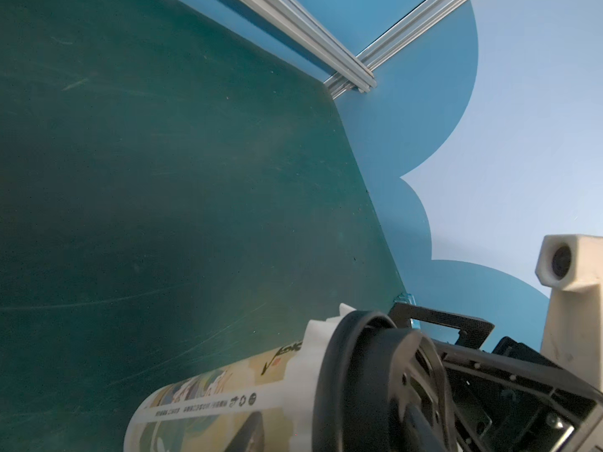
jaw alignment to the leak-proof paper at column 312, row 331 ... Left by 9 mm / up by 7 mm
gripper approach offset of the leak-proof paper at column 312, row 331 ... 25 mm
